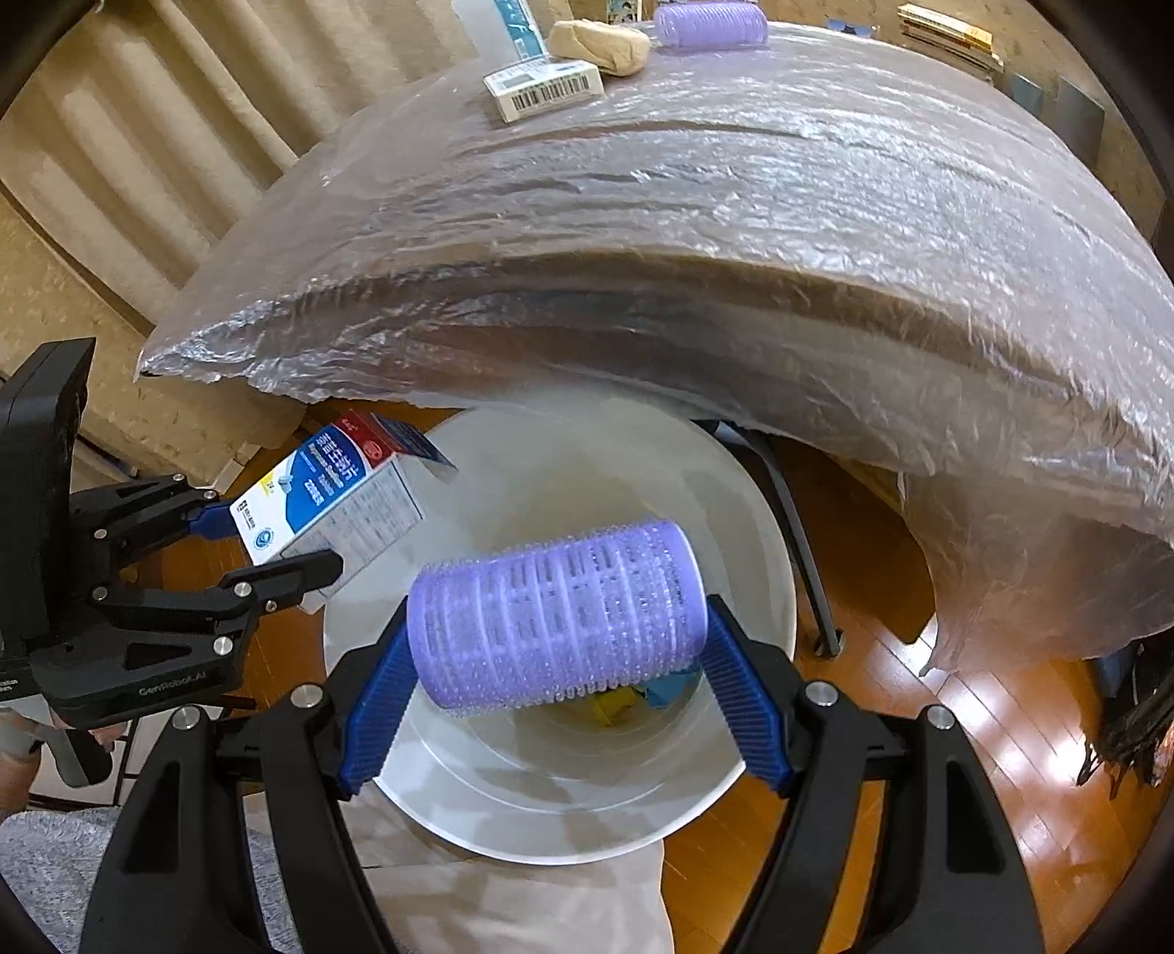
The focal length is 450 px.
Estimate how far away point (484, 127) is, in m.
0.162
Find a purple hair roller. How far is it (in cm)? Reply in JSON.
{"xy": [560, 621], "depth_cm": 9.6}
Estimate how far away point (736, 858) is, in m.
0.667
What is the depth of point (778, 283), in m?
0.083
